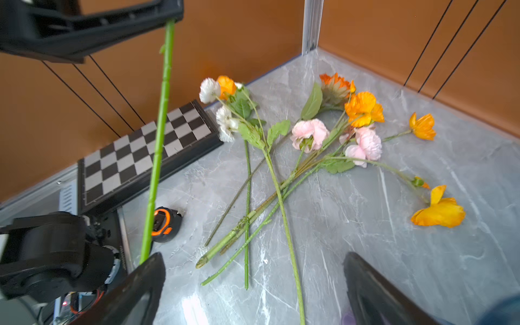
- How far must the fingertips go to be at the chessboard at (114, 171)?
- 437 mm
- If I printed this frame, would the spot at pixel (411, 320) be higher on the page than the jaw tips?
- no
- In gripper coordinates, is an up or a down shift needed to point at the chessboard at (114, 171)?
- down
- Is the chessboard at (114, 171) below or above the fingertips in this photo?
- above
